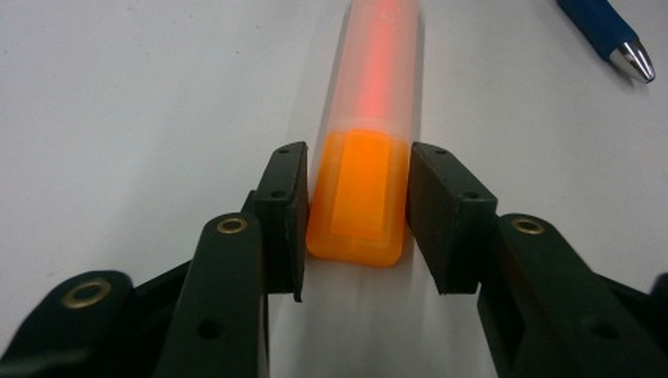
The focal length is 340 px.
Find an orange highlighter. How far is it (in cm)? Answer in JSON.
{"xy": [358, 203], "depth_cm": 8.4}
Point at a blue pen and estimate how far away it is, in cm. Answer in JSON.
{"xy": [610, 35], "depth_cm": 13.0}
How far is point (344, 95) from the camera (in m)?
0.110
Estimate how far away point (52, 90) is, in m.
0.131
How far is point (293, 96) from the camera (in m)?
0.128
